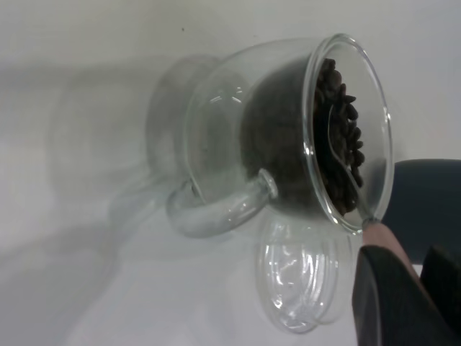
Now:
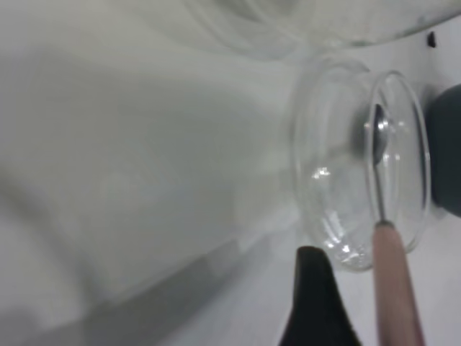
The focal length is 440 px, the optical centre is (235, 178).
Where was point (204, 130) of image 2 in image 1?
[206, 294]
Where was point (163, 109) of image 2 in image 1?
[183, 296]
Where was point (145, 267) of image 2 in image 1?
out of view
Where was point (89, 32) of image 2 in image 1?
[145, 279]
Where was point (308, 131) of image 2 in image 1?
[272, 257]
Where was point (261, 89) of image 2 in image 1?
[238, 250]
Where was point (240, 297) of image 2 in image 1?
out of view
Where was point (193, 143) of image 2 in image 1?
[201, 305]
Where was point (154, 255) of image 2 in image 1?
out of view
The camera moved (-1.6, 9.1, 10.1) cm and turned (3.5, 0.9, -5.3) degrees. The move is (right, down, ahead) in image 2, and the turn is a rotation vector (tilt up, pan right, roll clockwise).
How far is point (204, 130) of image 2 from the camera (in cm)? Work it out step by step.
Match in image 1: (206, 294)
Lens distortion: small
With the camera's turn undone = (206, 294) rotated by (-3.5, -0.9, 5.3) degrees = (186, 320)
Shift in y = 320 - 130 = 190 px
Pixels from centre = 320 - 178 = 142 px
Depth = (focal length * move down - pixels from centre * move ahead) / shift = (440 * 9.1 - 142 * 10.1) / 190 = (4004 - 1434.2) / 190 = 2569.8 / 190 = 13.5 cm
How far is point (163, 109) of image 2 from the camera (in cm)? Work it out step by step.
Match in image 1: (183, 296)
Lens distortion: small
With the camera's turn undone = (183, 296) rotated by (-3.5, -0.9, 5.3) degrees = (163, 320)
Shift in y = 320 - 109 = 211 px
Pixels from centre = 320 - 178 = 142 px
Depth = (focal length * move down - pixels from centre * move ahead) / shift = (440 * 9.1 - 142 * 10.1) / 211 = (4004 - 1434.2) / 211 = 2569.8 / 211 = 12.2 cm
